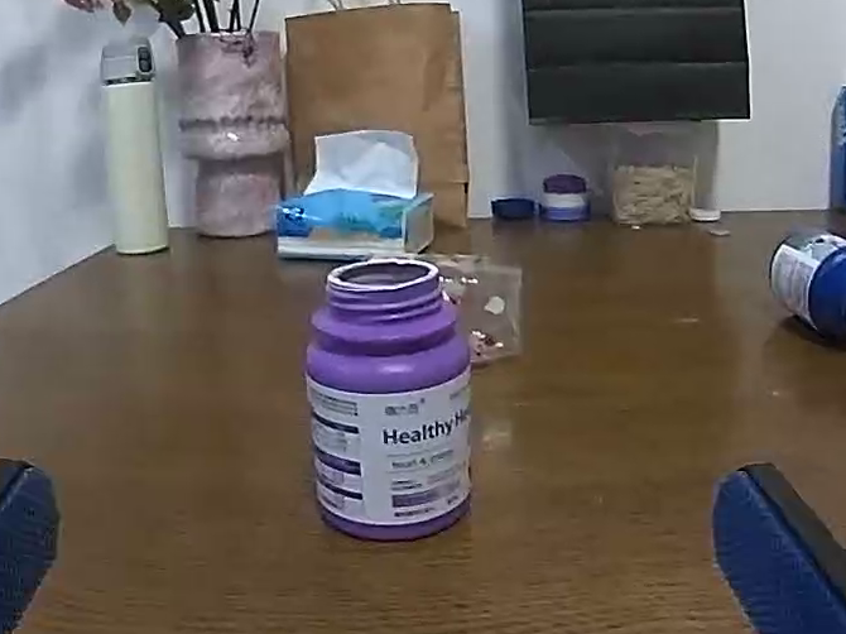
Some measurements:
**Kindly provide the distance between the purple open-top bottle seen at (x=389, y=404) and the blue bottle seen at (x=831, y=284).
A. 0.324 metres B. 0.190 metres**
A

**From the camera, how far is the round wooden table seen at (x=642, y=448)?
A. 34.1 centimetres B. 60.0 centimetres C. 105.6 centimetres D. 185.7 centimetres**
A

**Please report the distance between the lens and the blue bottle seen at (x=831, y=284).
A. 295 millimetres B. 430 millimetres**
B

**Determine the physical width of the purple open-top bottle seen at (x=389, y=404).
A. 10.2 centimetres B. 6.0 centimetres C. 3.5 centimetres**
B

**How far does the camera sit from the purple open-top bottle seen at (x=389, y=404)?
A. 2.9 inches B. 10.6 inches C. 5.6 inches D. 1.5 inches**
B

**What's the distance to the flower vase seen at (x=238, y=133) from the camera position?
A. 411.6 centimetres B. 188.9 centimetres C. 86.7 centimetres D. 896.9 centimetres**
C

